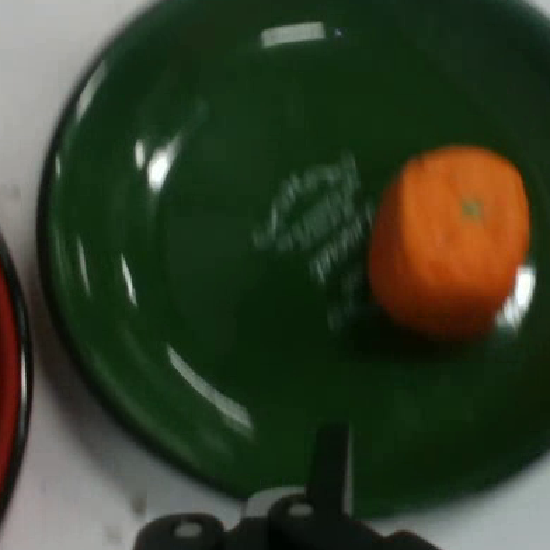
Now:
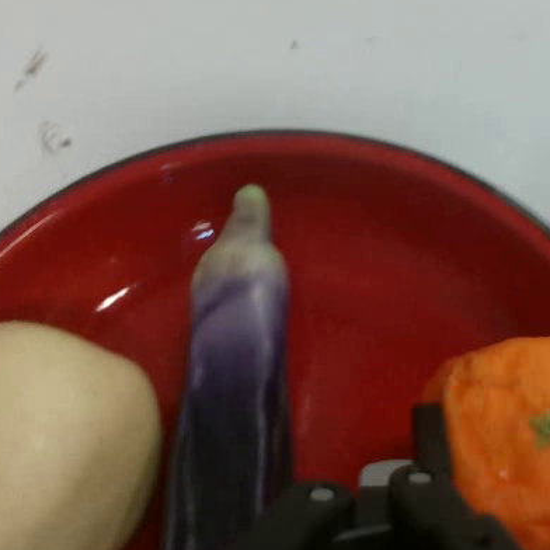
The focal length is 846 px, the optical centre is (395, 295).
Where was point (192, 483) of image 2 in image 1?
out of view
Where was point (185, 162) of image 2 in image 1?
out of view
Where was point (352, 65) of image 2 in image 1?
out of view
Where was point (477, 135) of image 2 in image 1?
out of view
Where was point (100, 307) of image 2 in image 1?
out of view
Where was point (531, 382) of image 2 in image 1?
moved
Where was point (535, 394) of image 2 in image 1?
moved
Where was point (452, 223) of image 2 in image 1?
out of view
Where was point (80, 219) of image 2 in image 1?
out of view
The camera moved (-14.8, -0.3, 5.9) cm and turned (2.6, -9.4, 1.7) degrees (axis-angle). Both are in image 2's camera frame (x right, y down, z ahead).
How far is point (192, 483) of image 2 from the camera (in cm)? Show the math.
Match in image 1: out of view, so can't triangulate
Depth by eye ≈ 23.5 cm
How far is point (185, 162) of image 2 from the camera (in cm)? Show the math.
Match in image 1: out of view, so can't triangulate
Depth by eye ≈ 26.7 cm
